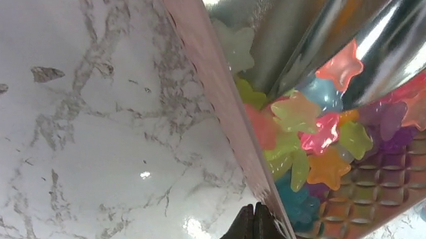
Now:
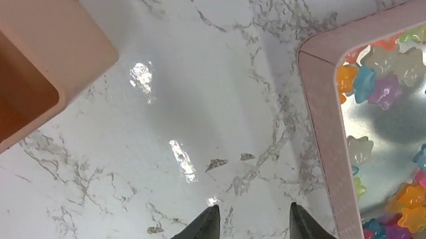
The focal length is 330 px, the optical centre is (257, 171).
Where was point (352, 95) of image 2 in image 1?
out of view
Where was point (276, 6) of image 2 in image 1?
out of view
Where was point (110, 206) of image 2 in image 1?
out of view
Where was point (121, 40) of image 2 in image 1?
out of view
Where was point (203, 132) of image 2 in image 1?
out of view
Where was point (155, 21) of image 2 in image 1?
out of view
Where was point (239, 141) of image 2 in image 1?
[17, 42]
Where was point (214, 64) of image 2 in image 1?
out of view
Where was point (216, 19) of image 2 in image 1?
out of view
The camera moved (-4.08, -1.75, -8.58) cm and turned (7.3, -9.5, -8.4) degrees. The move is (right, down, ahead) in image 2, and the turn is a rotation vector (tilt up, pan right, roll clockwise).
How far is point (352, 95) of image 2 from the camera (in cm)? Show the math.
Match in image 1: out of view, so can't triangulate
Depth ≈ 19.3 cm
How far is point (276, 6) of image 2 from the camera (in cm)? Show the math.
Match in image 1: out of view, so can't triangulate
Depth ≈ 17.3 cm
